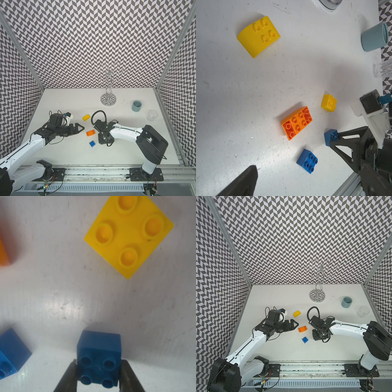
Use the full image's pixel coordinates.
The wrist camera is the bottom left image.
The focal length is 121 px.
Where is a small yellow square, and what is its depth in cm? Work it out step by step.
Position in the image: (128, 230)
Endpoints: (103, 207), (153, 250)
Span in pixels = sqrt((153 - 103)**2 + (250 - 207)**2) = 66 px
Physical span ~ 3.2 cm
Distance = focal length * physical span / span in pixels = 121 * 3.2 / 66 = 5.9 cm
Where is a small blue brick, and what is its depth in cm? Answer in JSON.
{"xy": [98, 356], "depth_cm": 8.1}
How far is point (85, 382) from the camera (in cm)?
8.5
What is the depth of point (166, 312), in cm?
8.4
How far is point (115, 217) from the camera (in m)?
0.061
